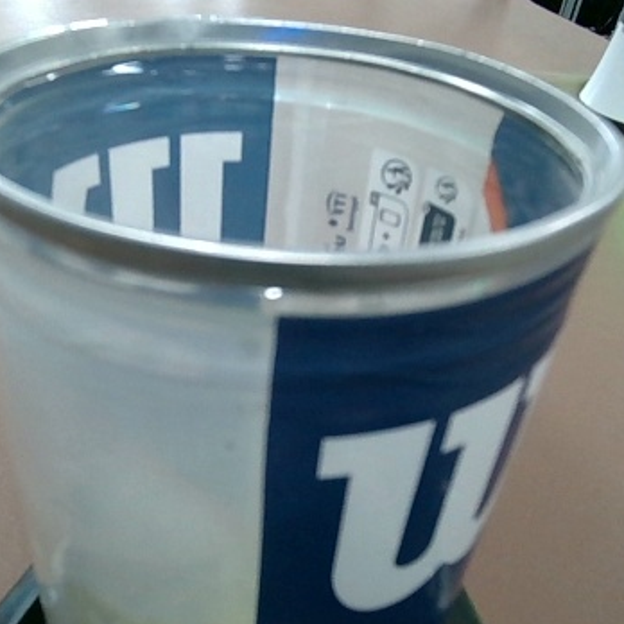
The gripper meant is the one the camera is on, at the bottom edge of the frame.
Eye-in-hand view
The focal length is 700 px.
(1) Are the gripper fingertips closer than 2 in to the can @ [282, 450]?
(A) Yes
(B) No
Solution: B
